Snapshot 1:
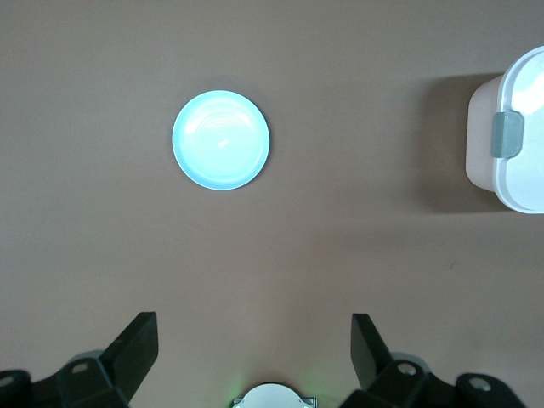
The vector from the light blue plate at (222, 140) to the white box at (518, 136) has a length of 47.6cm.
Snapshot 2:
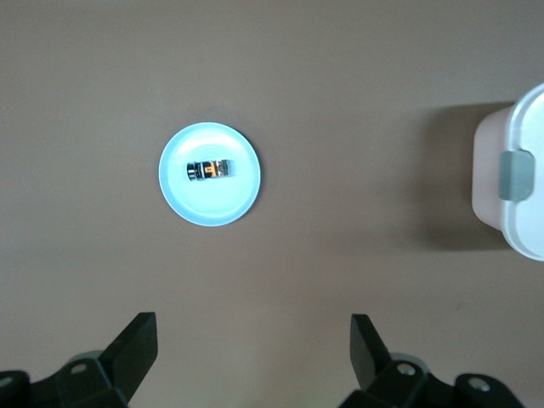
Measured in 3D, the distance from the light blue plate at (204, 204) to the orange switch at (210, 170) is 7.3cm.
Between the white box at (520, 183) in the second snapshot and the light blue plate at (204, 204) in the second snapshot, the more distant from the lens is the light blue plate.
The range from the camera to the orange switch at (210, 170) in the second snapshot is 56.6cm.
